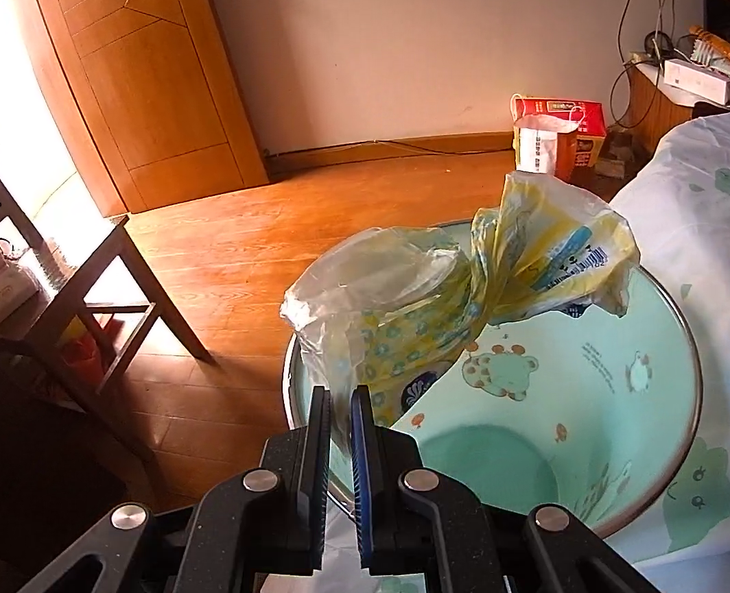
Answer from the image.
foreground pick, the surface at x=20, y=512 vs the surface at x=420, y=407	The surface at x=420, y=407.
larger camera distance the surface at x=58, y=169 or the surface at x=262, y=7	The surface at x=58, y=169.
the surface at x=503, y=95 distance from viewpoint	4.9 feet.
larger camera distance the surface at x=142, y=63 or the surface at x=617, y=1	The surface at x=142, y=63.
